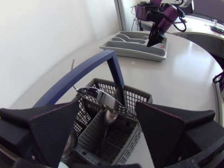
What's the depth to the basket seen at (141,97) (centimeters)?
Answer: 22.3
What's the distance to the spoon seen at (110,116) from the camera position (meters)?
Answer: 0.191
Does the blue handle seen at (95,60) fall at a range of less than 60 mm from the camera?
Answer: No.
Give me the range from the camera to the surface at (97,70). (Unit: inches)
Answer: 19.6
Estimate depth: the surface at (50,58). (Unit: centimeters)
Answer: 61.2
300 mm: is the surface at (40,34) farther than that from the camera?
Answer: Yes.
